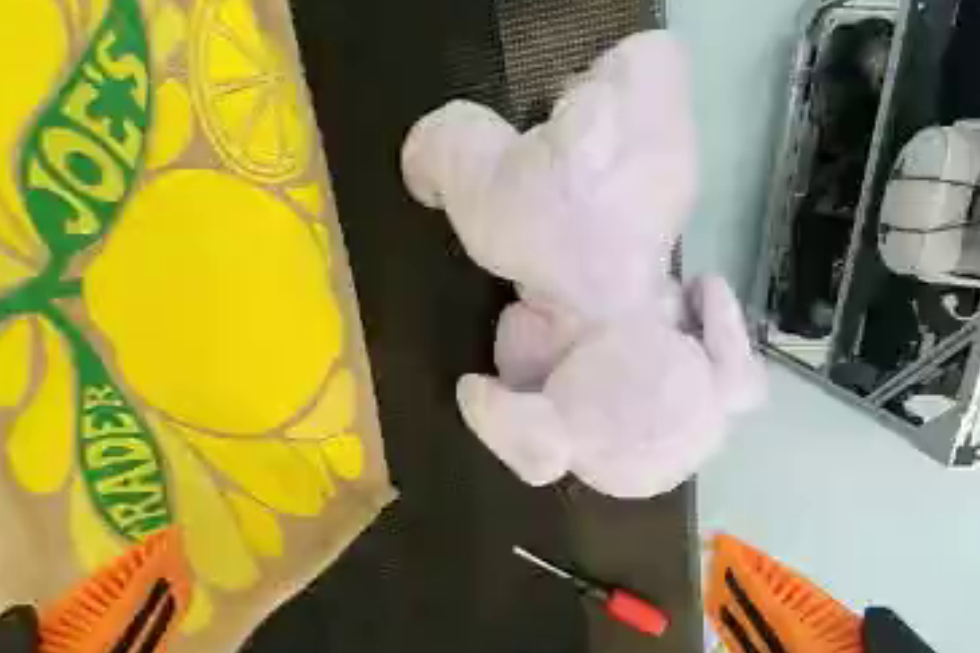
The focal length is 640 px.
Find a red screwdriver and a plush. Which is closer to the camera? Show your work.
Red screwdriver: at (624, 605), depth ≈ 62.6 cm
Plush: at (624, 377), depth ≈ 38.6 cm
Depths: 38.6 < 62.6
Closer: plush
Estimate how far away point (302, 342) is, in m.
0.471
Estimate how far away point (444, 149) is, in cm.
43.2
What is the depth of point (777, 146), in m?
1.097
